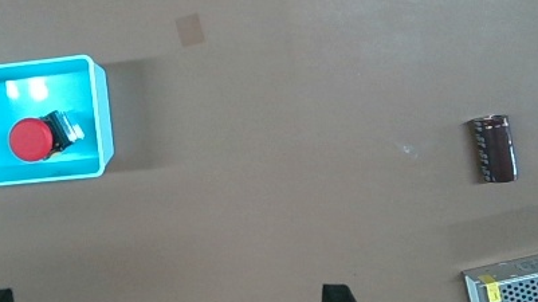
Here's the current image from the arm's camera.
Give your best guess for how wide the red button is. (Unit: centimetres) 3.8 cm
The red button is how far from the camera in centimetres? 45.3 cm
